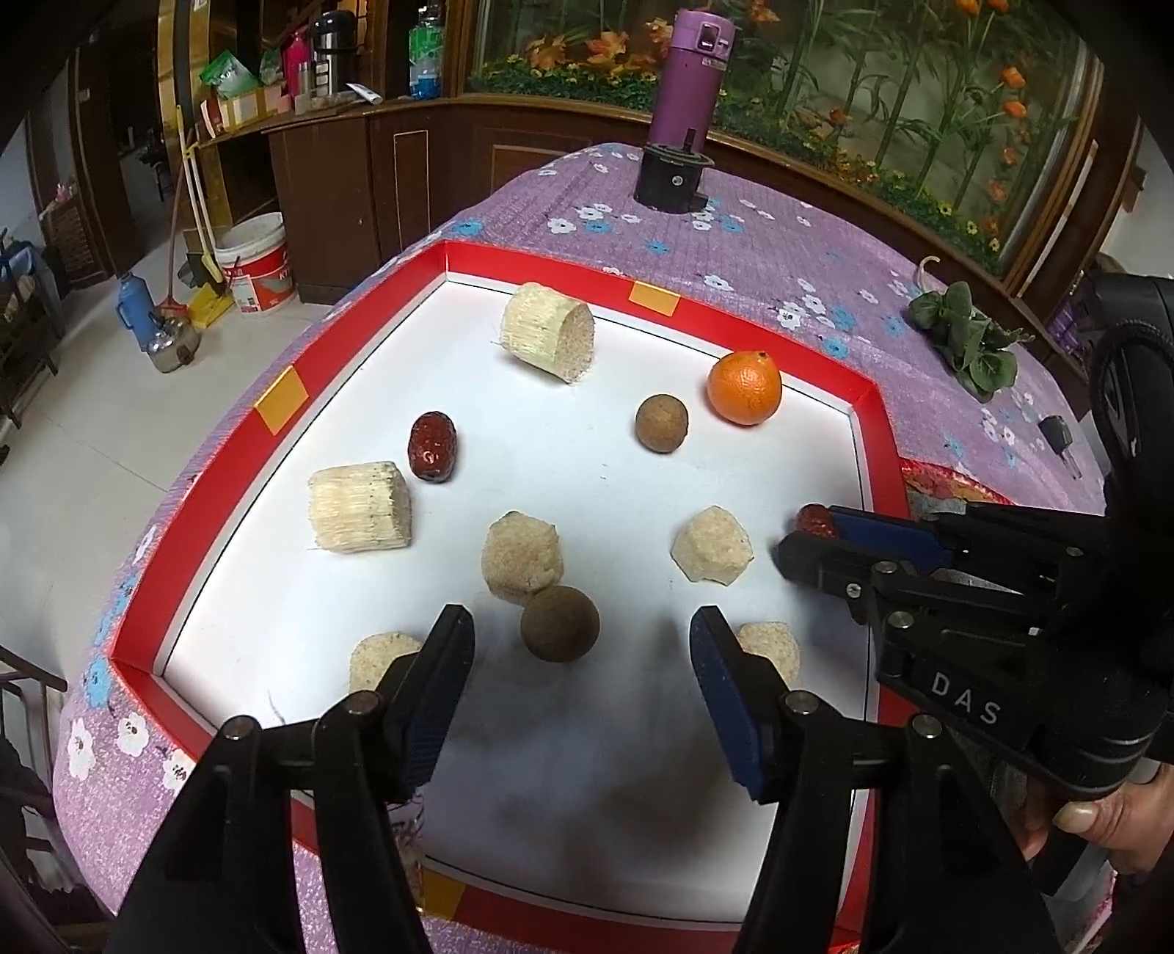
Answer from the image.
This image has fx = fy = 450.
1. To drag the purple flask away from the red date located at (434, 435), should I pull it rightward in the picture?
yes
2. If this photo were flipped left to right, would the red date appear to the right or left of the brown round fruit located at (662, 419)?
right
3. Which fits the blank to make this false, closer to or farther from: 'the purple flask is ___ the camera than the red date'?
closer to
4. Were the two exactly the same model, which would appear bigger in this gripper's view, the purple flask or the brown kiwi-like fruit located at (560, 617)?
the brown kiwi-like fruit
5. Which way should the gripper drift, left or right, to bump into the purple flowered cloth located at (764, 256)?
right
